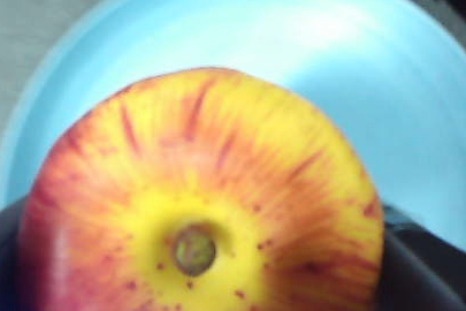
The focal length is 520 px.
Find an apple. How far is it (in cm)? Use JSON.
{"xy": [205, 197], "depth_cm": 8.8}
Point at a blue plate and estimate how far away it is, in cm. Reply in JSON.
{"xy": [304, 24], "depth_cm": 22.5}
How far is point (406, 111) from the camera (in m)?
0.220
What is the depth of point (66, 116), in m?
0.220
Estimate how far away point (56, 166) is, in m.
0.094
